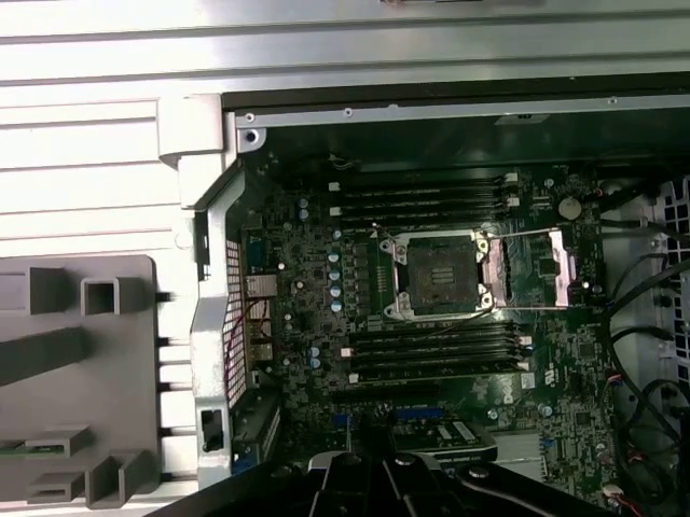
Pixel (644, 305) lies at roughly 0.38 m from the camera.
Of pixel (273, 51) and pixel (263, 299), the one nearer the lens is pixel (263, 299).
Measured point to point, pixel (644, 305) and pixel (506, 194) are 0.17 m apart.
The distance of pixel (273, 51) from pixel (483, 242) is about 0.25 m.
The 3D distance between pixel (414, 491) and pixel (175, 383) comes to 0.33 m.
